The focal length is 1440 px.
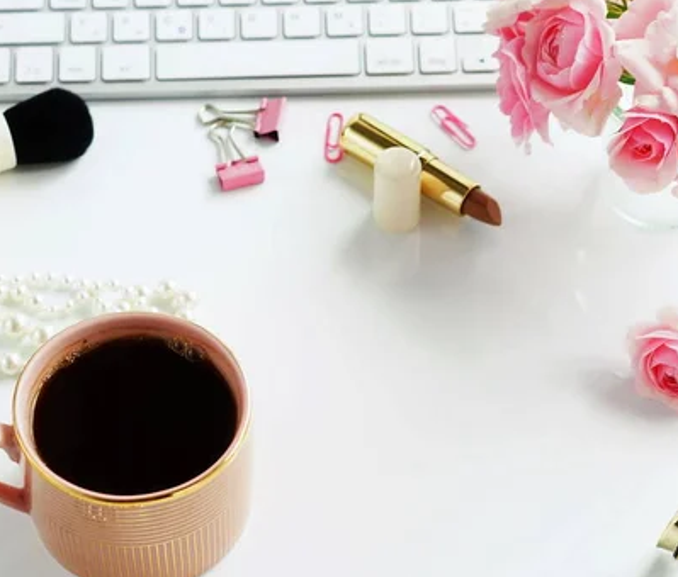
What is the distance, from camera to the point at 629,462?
72 centimetres

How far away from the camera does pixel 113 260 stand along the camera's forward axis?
0.81 m

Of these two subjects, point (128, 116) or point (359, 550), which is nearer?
point (359, 550)

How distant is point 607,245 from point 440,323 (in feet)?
0.37

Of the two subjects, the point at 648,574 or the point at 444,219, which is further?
the point at 444,219

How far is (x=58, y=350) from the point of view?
0.65m

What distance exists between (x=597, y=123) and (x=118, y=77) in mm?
298

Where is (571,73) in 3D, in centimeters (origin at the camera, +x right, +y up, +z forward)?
(12, 11, 72)

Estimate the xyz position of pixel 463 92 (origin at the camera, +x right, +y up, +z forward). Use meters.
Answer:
(0.08, 0.12, 0.88)

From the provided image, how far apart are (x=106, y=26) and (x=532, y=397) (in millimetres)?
346

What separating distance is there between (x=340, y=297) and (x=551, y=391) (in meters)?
0.13

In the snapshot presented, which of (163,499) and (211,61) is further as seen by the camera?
(211,61)

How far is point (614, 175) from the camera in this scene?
0.85 meters

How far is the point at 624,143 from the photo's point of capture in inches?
28.3

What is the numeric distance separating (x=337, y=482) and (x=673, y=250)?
0.25 meters

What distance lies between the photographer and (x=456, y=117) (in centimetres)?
87

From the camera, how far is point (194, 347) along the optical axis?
0.66 metres

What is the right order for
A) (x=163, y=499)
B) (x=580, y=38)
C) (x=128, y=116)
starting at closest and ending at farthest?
(x=163, y=499) → (x=580, y=38) → (x=128, y=116)

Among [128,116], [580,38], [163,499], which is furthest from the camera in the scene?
[128,116]

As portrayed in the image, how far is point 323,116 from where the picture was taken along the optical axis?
34.4 inches

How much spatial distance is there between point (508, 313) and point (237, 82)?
222 mm

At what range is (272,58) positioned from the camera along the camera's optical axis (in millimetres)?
874

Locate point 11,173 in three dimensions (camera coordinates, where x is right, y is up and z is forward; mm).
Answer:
(-190, 66, 843)
